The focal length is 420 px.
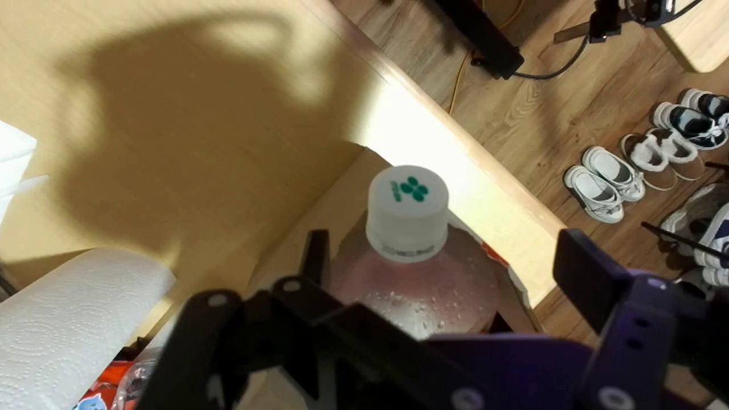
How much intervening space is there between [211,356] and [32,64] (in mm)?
560

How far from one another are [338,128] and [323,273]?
1.344ft

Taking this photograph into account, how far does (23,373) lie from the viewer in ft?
1.027

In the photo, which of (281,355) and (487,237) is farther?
(487,237)

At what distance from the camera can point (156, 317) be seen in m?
0.543

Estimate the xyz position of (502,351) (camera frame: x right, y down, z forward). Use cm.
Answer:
(3.0, 3.2, 9.2)

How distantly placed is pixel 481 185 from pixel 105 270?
18.14 inches

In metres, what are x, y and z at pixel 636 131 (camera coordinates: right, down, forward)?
(0.882, -0.244, 1.370)

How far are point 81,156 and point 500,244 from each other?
54.4cm

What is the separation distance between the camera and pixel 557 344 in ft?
0.310

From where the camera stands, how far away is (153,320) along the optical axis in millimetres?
543

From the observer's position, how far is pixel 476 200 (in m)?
0.556

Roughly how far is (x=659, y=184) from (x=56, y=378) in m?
1.654

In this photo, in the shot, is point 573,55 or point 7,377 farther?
point 573,55

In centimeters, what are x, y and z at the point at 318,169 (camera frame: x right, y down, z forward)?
(-6.2, -4.6, 53.0)

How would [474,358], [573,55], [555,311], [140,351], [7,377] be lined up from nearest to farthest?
[474,358], [7,377], [140,351], [573,55], [555,311]

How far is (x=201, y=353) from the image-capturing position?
8.9cm

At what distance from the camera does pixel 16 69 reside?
1.575 ft

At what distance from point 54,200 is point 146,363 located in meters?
0.229

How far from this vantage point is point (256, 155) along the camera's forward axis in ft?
1.707

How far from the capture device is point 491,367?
0.087 meters

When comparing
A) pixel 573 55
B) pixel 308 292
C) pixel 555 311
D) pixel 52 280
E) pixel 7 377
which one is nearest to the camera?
pixel 308 292
